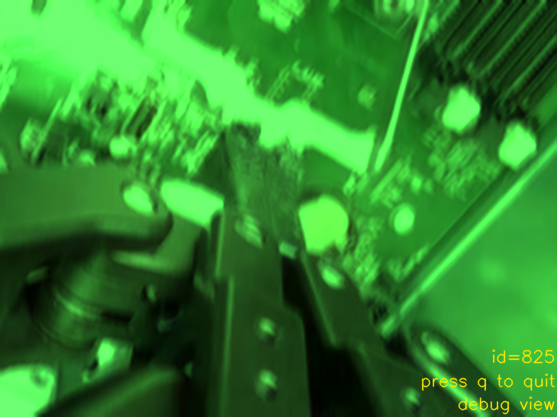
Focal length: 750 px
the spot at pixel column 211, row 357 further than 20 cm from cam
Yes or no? no
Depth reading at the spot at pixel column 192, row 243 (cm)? 12.8
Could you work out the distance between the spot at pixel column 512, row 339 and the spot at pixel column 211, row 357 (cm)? 17.3
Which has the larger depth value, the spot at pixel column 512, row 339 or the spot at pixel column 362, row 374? spot at pixel column 512, row 339
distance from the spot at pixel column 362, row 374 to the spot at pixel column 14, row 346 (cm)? 4.8
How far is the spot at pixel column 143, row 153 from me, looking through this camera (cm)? 22.4
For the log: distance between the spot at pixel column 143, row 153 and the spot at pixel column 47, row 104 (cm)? 3.2
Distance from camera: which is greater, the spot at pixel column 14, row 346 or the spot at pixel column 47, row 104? spot at pixel column 47, row 104
